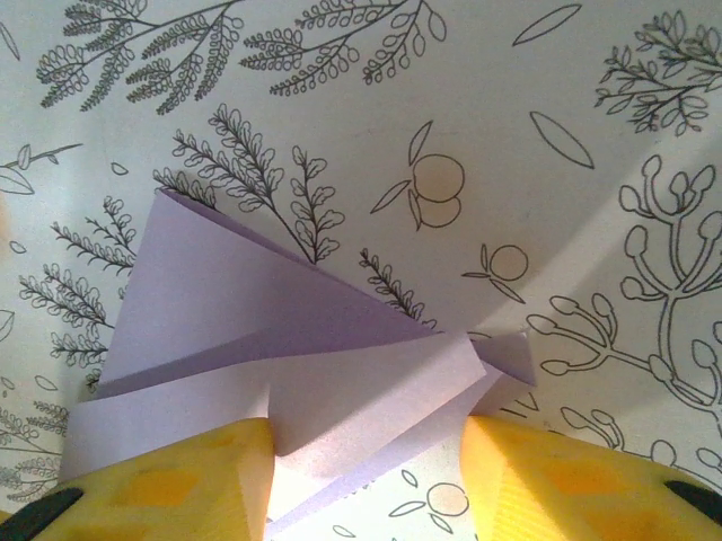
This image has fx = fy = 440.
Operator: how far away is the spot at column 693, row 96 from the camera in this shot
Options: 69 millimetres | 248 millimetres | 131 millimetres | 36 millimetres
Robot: 69 millimetres
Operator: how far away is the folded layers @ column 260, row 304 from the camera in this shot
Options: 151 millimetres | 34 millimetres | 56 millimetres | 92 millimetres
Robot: 92 millimetres
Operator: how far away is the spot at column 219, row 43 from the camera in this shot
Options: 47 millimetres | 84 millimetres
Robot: 84 millimetres
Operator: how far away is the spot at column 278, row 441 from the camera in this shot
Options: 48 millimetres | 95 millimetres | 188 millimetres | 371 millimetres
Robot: 95 millimetres
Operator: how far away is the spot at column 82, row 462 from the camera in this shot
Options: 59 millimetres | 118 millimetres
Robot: 118 millimetres
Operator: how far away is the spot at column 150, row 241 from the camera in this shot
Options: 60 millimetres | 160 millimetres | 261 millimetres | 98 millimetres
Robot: 98 millimetres
